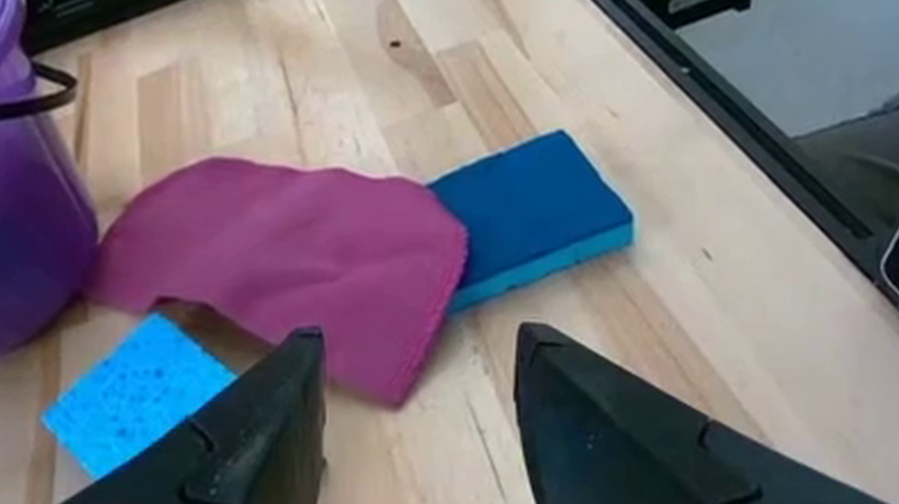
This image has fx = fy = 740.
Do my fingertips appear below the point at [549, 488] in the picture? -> No.
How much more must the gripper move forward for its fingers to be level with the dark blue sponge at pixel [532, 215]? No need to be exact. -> The approach depth from the fingertips to the dark blue sponge at pixel [532, 215] is about 8 inches.
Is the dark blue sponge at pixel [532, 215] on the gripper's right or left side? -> From the hand's current position, the dark blue sponge at pixel [532, 215] is to the right.
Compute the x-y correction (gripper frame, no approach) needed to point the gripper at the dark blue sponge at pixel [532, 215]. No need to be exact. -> Aligning the claw with the dark blue sponge at pixel [532, 215] in the gripper's frame takes 2 inches to the right and 2 inches down.
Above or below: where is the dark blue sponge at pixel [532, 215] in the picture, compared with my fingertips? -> In the picture, the dark blue sponge at pixel [532, 215] is above the fingertips.
